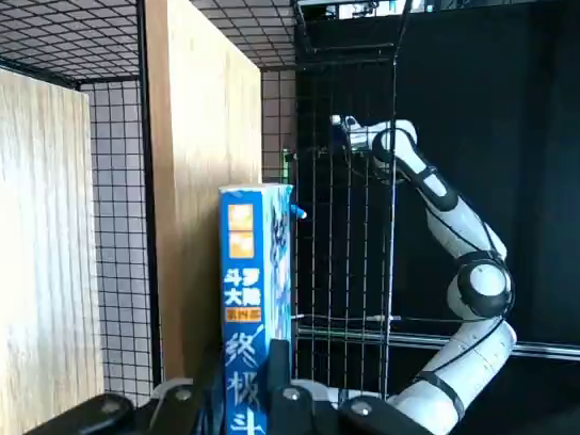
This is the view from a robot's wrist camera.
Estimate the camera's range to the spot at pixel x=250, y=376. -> 13.1cm
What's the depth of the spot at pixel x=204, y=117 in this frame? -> 18.4cm
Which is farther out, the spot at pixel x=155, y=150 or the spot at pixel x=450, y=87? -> the spot at pixel x=450, y=87
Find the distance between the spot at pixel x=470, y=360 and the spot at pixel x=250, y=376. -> 93.3cm
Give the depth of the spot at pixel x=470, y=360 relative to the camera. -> 92.4cm
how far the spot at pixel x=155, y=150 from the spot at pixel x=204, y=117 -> 3.7cm
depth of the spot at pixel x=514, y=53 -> 124.9cm
